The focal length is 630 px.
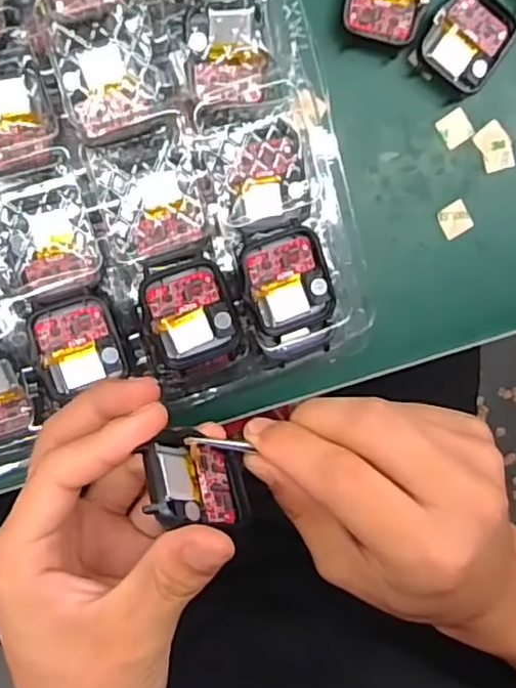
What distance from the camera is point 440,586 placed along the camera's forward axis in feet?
0.70

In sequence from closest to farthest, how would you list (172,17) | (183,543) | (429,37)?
(183,543) < (172,17) < (429,37)

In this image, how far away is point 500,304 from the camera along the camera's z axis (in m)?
0.34

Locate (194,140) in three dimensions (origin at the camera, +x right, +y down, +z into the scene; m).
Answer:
(-0.028, -0.088, 0.277)

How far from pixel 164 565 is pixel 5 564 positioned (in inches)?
2.31

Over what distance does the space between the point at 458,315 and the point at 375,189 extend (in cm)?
7.8

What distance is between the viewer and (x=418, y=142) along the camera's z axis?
324 mm

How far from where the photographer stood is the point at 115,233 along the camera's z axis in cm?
27.6

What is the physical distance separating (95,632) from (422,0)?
306 millimetres

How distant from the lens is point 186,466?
0.23 m

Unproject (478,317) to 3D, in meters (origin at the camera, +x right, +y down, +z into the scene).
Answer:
(0.114, -0.013, 0.335)

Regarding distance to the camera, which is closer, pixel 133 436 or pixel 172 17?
pixel 133 436

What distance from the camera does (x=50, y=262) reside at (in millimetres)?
279

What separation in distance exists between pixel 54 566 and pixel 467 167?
0.27 m

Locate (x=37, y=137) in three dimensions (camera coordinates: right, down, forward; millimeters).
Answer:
(-96, -90, 274)

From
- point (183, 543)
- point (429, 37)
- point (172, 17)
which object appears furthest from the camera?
point (429, 37)

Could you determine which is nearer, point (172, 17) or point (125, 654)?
point (125, 654)

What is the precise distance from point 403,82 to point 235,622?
1.029 feet

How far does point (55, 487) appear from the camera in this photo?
0.703ft

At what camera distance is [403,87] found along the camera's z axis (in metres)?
0.32

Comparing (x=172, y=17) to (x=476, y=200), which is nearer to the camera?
(x=172, y=17)

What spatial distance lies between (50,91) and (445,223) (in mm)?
198

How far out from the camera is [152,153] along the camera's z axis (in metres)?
0.28
